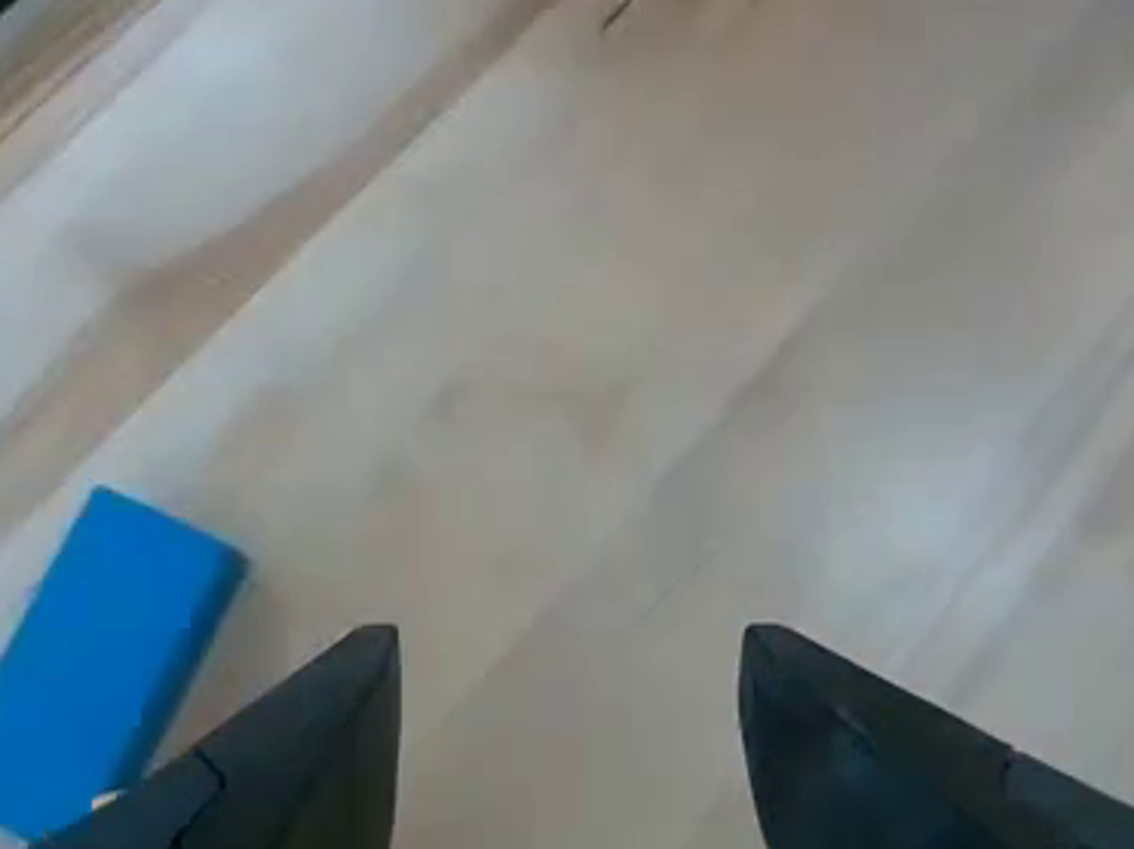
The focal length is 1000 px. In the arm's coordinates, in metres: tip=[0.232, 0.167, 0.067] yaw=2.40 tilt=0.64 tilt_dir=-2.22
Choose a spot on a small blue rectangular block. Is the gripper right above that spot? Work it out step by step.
Small blue rectangular block: at (93, 654)
Where the gripper would land: (576, 724)
Offset right in the image ≈ -0.085 m
Offset up in the image ≈ 0.012 m
Image right, in the arm's axes = (cos(yaw), sin(yaw)) = (cos(2.40), sin(2.40)) = (-0.737, 0.675)
Image up, in the arm's axes = (-sin(yaw), cos(yaw)) = (-0.675, -0.737)
Move = offset right × image right + offset up × image up = -0.085 × (-0.737, 0.675) + 0.012 × (-0.675, -0.737) = (0.055, -0.066) m
New position = tip + move = (0.232, 0.167) + (0.055, -0.066) = (0.287, 0.101) m
Distance to move = √(0.055² + (-0.066)²) = 0.086 m
Lined up (within 0.02 m)? 0.086 ≥ 0.02, so no
